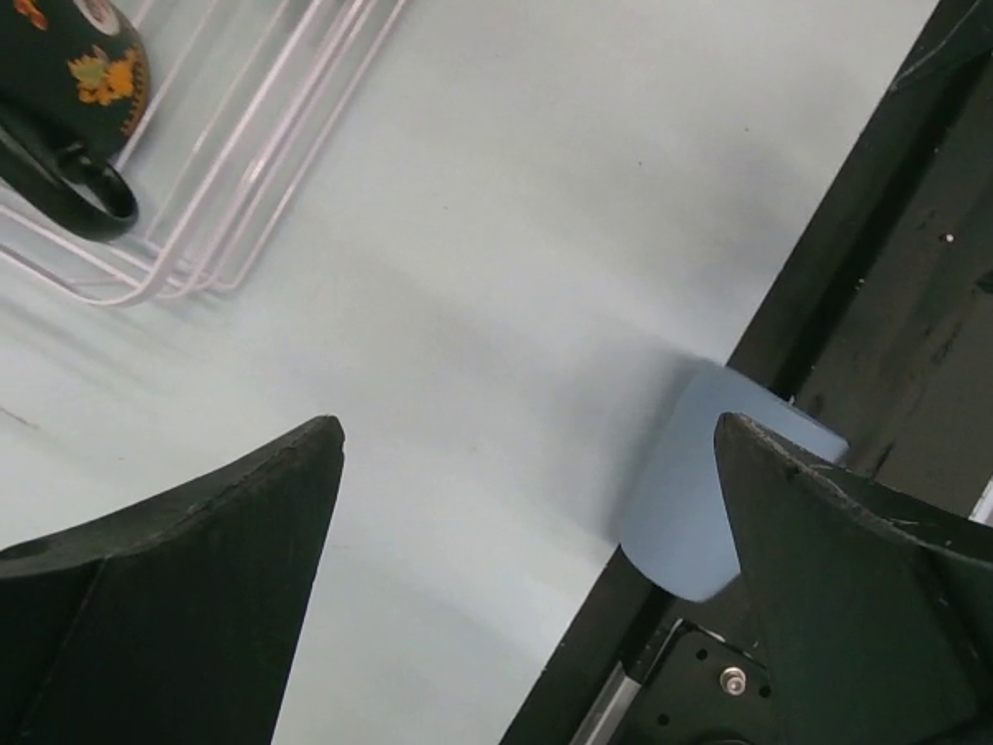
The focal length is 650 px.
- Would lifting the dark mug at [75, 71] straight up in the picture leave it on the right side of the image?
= no
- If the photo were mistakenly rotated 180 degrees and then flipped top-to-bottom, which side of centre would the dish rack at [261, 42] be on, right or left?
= right
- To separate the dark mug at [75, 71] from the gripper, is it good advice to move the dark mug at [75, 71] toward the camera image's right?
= no
